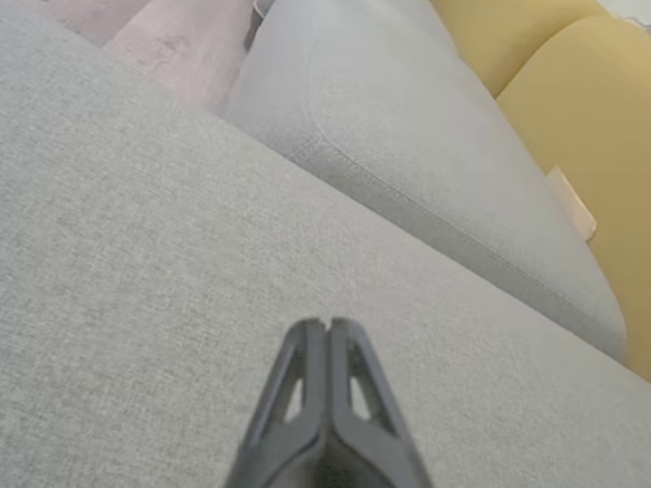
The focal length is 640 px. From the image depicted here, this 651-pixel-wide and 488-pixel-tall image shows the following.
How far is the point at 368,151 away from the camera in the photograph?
706 millimetres

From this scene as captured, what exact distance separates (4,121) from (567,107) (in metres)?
1.33

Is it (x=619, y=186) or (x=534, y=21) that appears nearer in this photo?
(x=619, y=186)

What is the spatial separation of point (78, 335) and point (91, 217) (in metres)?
0.07

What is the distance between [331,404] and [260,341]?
0.649 feet

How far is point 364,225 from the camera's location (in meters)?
0.46

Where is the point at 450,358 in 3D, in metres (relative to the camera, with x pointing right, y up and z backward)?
(0.072, -0.067, -0.365)

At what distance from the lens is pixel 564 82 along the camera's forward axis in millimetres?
1480

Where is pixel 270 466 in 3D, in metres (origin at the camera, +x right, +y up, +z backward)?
(-0.006, -0.026, -0.072)

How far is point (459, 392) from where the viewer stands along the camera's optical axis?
34.1cm

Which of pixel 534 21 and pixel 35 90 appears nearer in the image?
pixel 35 90

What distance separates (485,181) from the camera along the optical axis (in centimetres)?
82.2

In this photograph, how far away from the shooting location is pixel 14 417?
7.40 inches

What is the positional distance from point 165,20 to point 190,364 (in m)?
1.59

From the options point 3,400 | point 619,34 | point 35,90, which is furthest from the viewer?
point 619,34

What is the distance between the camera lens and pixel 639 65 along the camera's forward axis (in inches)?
50.82

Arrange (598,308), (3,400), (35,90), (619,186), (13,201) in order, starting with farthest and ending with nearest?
(619,186) > (598,308) > (35,90) > (13,201) > (3,400)

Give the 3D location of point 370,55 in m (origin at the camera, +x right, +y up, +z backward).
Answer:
(0.068, 0.284, -0.976)

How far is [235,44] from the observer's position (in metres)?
1.85

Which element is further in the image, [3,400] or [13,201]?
[13,201]

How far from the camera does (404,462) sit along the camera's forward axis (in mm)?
74

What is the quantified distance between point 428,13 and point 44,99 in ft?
6.52

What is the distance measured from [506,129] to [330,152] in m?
0.69
